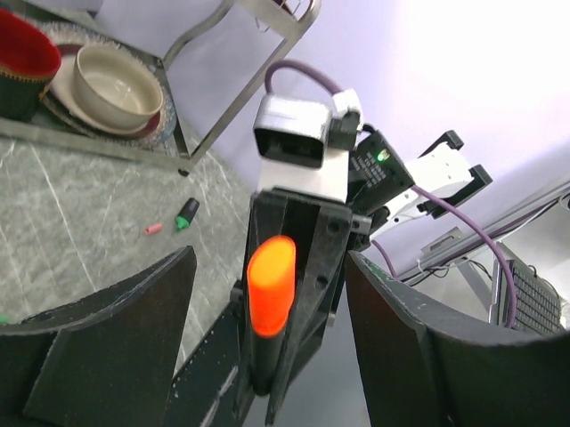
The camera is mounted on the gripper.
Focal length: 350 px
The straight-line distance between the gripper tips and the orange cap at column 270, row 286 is 1.9cm.
